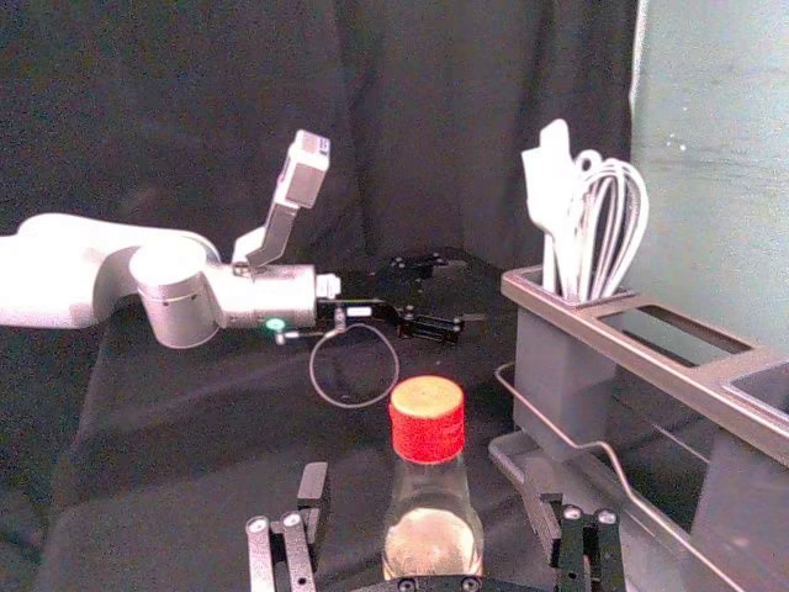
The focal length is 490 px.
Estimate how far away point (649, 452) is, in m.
0.400
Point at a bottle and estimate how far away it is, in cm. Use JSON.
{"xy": [432, 527], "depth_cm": 19.3}
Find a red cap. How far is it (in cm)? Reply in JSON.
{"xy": [425, 406], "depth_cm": 18.6}
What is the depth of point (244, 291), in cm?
40.4
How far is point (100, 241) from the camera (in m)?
0.410
